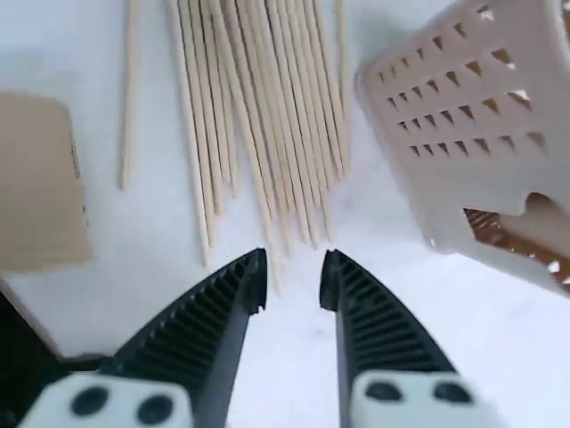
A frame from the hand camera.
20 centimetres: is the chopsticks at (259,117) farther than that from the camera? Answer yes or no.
yes
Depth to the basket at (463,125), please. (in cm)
18.0 centimetres
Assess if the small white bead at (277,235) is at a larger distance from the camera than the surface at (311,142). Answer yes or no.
not in the image
